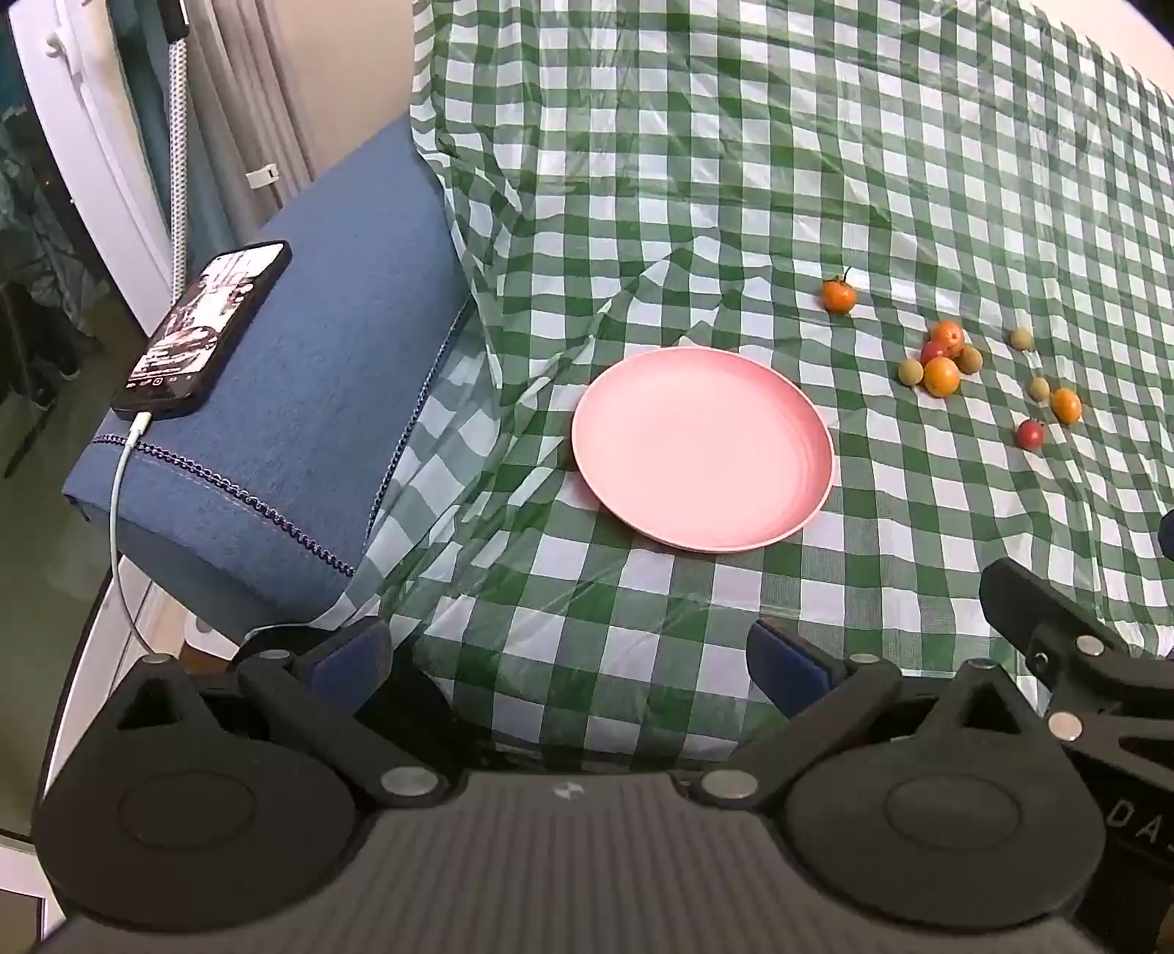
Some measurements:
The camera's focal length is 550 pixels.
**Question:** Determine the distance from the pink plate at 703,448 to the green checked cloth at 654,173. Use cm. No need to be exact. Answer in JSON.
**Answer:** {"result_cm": 37}

